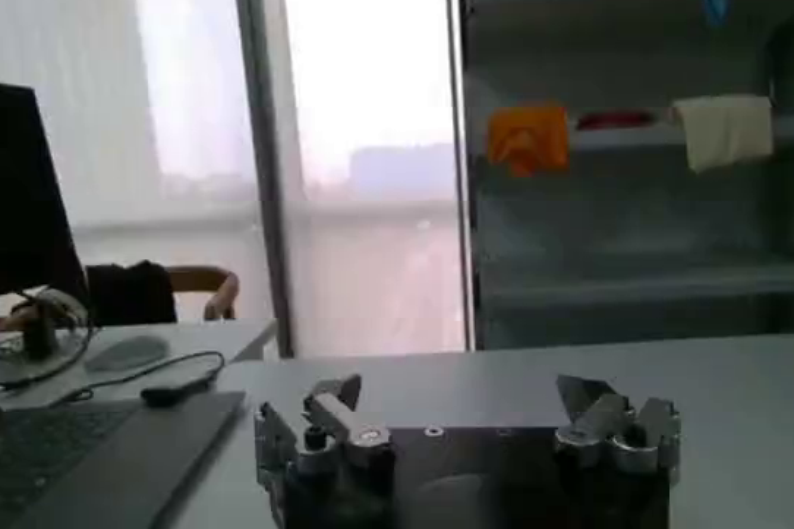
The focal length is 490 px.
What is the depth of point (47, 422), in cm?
46.4
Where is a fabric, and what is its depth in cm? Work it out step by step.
Pixel: (727, 122)
Endpoints: (686, 137), (770, 117)
Size in pixels = √((770 − 686)² + (137 − 117)²) = 86 px
True size ≈ 19.2 cm
Depth = focal length × true size / size in pixels = 490 × 19.2 / 86 = 109.4 cm
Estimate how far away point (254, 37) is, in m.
1.66
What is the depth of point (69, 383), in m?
0.60
